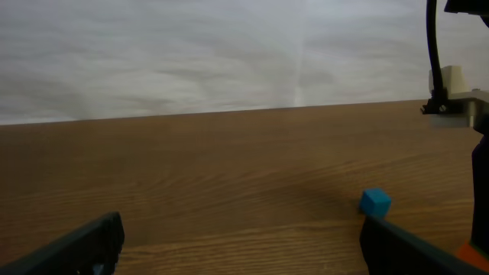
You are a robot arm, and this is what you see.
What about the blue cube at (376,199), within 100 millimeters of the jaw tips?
No
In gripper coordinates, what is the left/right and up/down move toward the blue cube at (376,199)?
Right: 170 millimeters, down: 145 millimeters
